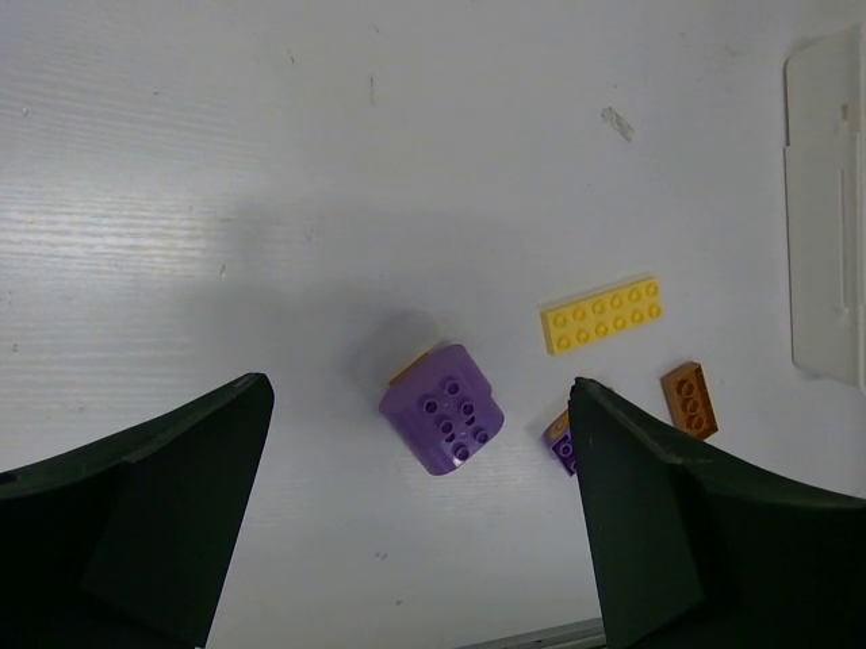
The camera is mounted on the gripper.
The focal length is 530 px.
- In a mirrored, selfie-style preview of this shot, which way from the purple lego at [440, 406] is the orange-brown brick at [686, 392]: right or left?
- left
- Which appears later when sweeping across the photo from right to left, the orange-brown brick at [686, 392] or the purple lego at [440, 406]?
- the purple lego
